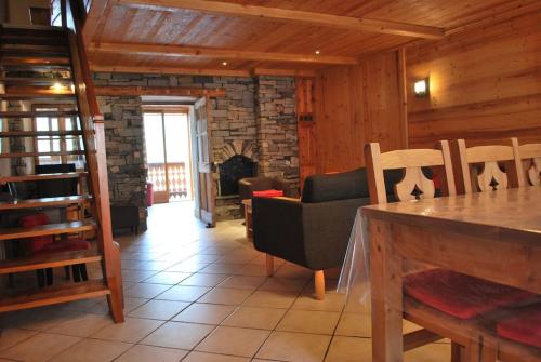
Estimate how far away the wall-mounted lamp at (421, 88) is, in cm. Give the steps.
Endpoints: (421, 78), (421, 97)
Actual size ≈ 25.7 cm
Apparent size = 97 - 78 = 19 px
Focal length ≈ 410 px
Distance from the camera = focal length × actual size / apparent size = 410 × 25.7 / 19 = 554.6 cm
